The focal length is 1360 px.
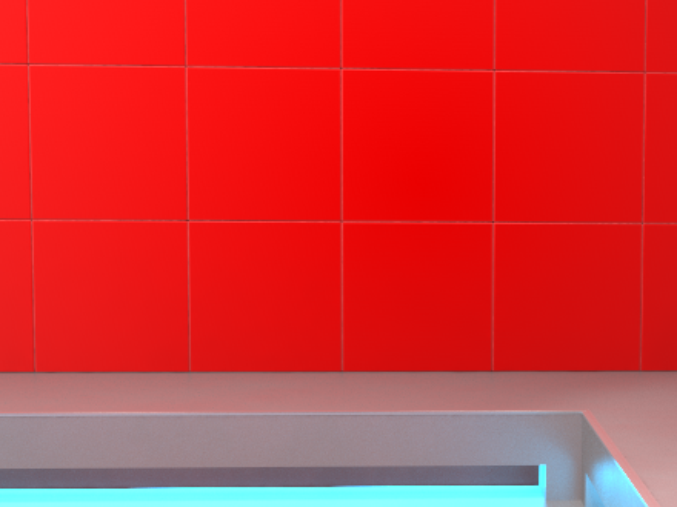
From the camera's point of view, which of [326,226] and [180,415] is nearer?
[180,415]

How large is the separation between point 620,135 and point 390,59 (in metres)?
0.80

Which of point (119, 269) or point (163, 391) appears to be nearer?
point (163, 391)

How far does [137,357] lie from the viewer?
4.60m

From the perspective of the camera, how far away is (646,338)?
449 centimetres

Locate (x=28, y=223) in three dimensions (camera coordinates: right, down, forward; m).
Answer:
(-0.99, -0.09, 4.60)

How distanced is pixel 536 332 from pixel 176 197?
4.14ft

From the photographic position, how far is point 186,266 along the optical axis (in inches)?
180

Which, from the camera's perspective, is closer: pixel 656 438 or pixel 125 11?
pixel 656 438

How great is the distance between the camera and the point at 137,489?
3.99 m

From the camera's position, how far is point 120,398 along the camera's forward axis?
405 centimetres

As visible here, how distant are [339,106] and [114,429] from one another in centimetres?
134

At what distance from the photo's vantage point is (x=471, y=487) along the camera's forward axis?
3.92 m

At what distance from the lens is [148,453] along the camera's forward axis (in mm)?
3796

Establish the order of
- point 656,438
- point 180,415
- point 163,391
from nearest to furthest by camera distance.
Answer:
point 656,438 → point 180,415 → point 163,391

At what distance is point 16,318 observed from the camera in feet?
15.1

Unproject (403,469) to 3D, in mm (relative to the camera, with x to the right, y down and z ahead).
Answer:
(190, 628, 3958)

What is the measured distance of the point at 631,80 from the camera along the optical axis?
445cm

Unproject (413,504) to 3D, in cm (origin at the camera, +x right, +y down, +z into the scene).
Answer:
(20, 69, 372)

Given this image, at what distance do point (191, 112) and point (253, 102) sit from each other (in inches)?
7.9

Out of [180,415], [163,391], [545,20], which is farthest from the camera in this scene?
[545,20]

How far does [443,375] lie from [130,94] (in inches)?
53.7

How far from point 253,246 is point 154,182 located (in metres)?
0.38
